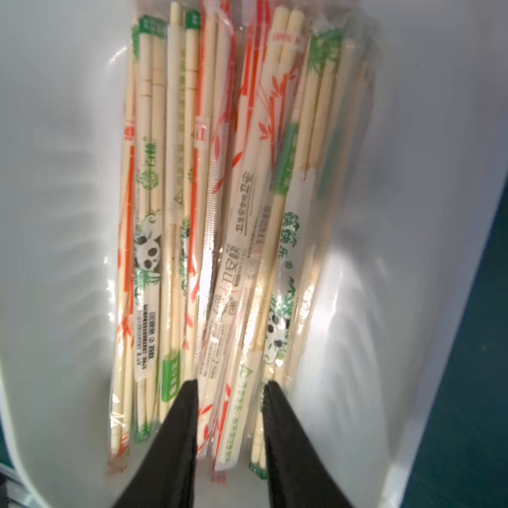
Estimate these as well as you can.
Distance the end effector must still advance to draw level with the shallow white plastic tray located at (27,60)? Answer in mm. Roughly is fine. Number only. -> 65
Is the shallow white plastic tray located at (27,60) positioned to the left or right of the gripper in this frame? -> left
